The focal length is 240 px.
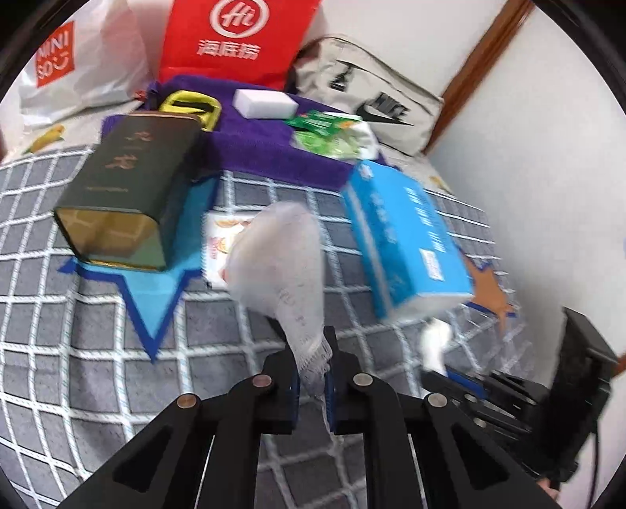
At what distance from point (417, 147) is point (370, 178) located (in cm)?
36.9

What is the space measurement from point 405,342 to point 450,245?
10.1 centimetres

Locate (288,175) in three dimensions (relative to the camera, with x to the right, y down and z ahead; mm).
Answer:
(-26, -83, 246)

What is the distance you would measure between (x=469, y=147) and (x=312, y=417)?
757 millimetres

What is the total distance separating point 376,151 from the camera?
1.051ft

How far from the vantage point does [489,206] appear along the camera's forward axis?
0.526 metres

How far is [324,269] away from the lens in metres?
0.205

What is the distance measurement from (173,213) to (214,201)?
5.9cm

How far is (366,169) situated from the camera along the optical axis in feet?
0.758

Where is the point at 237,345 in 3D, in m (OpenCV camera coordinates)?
(-0.048, 0.056, 0.139)

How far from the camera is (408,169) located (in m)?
0.433

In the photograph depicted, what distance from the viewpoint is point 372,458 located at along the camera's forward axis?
1.73 inches

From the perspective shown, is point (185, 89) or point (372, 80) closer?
point (185, 89)

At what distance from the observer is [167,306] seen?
5.34 inches

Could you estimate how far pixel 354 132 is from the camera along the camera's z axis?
302 mm

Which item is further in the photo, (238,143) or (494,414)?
(238,143)

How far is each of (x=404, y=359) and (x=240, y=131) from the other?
313mm

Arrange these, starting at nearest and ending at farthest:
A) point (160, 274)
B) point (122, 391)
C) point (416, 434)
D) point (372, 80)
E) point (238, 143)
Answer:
point (416, 434)
point (122, 391)
point (160, 274)
point (238, 143)
point (372, 80)

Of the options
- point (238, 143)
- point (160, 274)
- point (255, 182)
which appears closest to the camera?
point (160, 274)

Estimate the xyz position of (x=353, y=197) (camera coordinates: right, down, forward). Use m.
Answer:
(0.042, -0.061, 0.251)

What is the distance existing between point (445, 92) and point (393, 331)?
75.0cm

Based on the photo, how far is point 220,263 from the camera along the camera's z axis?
0.166 meters

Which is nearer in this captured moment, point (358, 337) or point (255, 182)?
point (358, 337)
